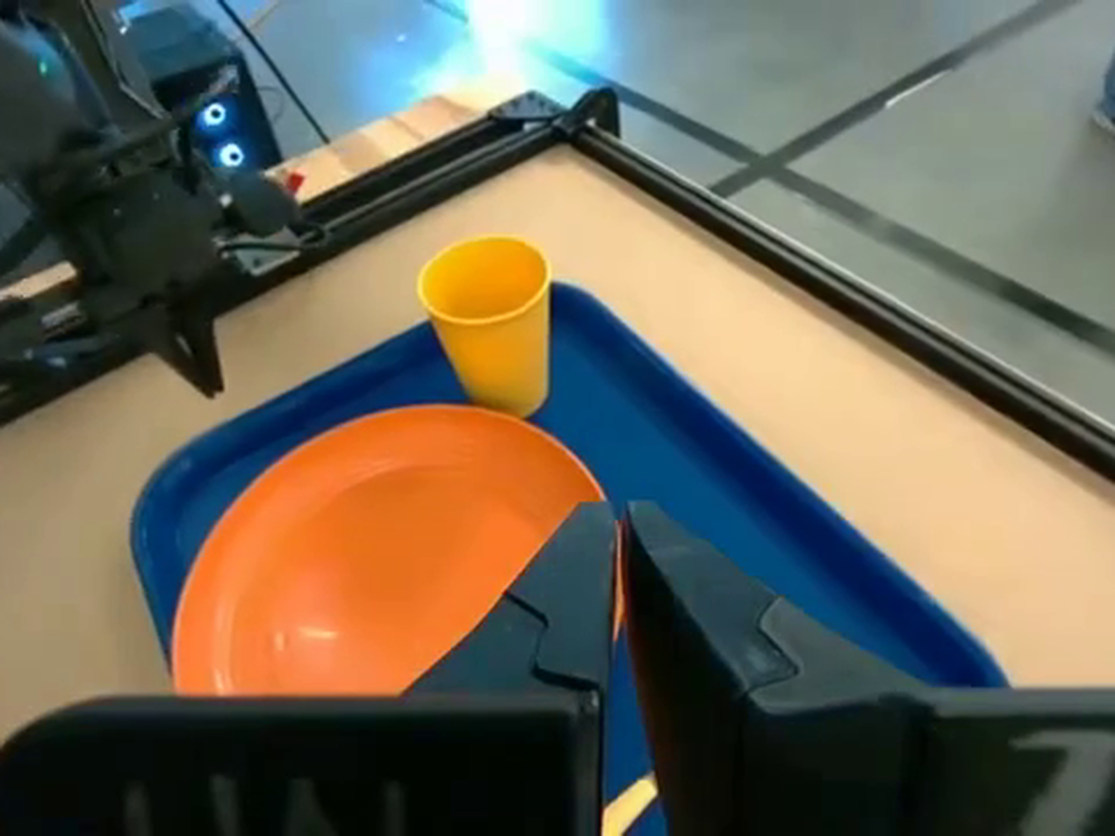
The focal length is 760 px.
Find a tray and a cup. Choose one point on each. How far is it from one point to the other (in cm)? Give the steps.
Tray: at (667, 451), depth ≈ 51.8 cm
Cup: at (486, 279), depth ≈ 50.3 cm
Difference across the image ≈ 16.9 cm
Depth difference = 51.8 - 50.3 = 1.5 cm
Straight-line distance = sqrt(difference across the image^2 + depth difference^2) = sqrt(16.9^2 + 1.5^2) = 17.0 cm
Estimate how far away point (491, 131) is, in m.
0.798
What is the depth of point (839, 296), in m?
0.585
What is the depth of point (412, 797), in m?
0.035
